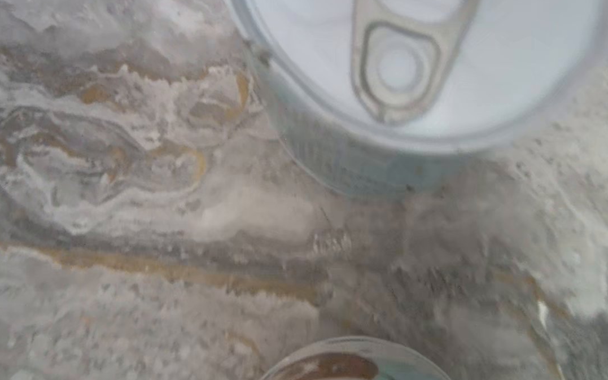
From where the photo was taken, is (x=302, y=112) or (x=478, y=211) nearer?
(x=302, y=112)

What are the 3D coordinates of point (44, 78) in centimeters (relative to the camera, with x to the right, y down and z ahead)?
(-7.8, -3.1, 13.2)

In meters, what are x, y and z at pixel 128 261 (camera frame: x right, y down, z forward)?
(-0.052, 0.021, 0.122)

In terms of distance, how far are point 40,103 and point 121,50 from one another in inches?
1.11

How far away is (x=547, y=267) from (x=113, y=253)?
13.7 centimetres

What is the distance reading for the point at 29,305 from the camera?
0.122 metres

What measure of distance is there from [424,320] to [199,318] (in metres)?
0.070

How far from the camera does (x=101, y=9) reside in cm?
13.4

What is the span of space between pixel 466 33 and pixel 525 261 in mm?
83

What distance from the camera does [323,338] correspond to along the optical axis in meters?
0.116

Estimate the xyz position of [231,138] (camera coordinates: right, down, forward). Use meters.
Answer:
(-0.022, -0.015, 0.126)

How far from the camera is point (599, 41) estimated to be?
0.063 metres

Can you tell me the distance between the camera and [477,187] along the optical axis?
0.392ft

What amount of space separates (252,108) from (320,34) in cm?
6.4

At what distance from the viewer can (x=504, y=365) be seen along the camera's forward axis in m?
0.111

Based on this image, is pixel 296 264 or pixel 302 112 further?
pixel 296 264

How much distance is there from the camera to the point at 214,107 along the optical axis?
128 millimetres

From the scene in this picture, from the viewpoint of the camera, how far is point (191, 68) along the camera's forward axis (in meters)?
0.130

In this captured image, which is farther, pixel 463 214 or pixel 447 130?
pixel 463 214

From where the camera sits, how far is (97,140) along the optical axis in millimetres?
128
